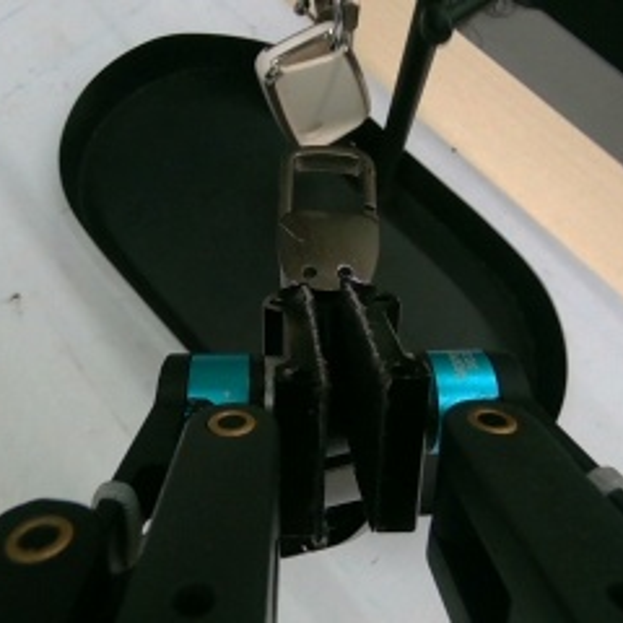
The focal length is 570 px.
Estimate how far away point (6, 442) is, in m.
0.279
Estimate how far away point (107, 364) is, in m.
0.291
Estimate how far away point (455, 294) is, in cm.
30.0
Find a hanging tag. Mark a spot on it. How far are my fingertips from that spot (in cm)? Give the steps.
Where the fingertips would meet: pixel (311, 343), depth ≈ 11.2 cm
Hanging tag: pixel (315, 84), depth ≈ 22.9 cm
Ahead = object depth - fingertip depth = 22.9 - 11.2 = 11.7 cm
Right of the fingertips ≈ 1.1 cm
Down from the fingertips ≈ -9.9 cm
Straight-line distance = sqrt(ahead^2 + right^2 + down^2) = sqrt(11.7^2 + 1.1^2 + (-9.9)^2) = 15.4 cm
